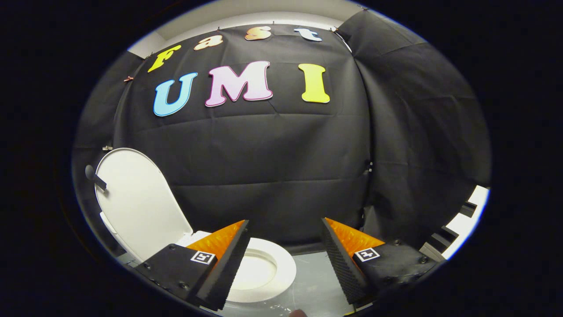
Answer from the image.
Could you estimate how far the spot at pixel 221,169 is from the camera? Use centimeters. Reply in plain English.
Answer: The z-distance from the camera to the spot at pixel 221,169 is 70.4 centimeters.
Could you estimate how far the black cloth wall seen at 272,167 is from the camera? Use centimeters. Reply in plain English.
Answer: The z-distance from the camera to the black cloth wall seen at 272,167 is 73.2 centimeters.
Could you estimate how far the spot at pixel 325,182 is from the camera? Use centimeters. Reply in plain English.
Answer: The z-distance from the camera to the spot at pixel 325,182 is 76.3 centimeters.
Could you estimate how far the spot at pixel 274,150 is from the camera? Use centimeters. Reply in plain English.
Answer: The z-distance from the camera to the spot at pixel 274,150 is 71.7 centimeters.
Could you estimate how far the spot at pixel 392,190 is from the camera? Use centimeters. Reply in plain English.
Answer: The z-distance from the camera to the spot at pixel 392,190 is 59.1 centimeters.
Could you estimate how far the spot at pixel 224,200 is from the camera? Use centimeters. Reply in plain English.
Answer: The z-distance from the camera to the spot at pixel 224,200 is 72.9 centimeters.
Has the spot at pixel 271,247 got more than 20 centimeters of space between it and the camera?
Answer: Yes.
